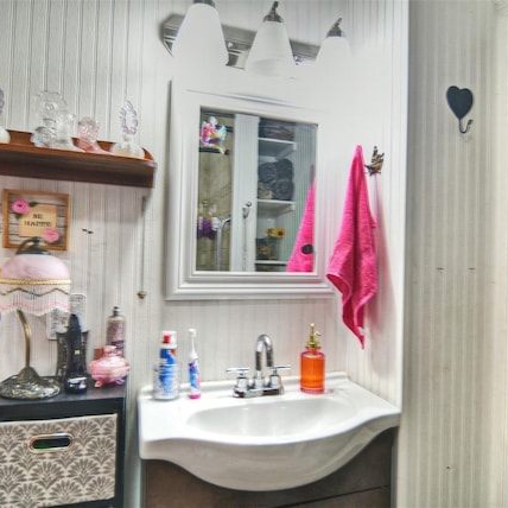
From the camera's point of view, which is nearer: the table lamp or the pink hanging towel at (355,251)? table lamp
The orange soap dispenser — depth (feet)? 4.5
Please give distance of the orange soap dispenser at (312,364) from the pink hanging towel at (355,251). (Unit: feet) 1.2
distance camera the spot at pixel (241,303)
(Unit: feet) 4.6
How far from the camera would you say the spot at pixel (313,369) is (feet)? 4.5
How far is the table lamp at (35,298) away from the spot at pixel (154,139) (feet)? 1.8
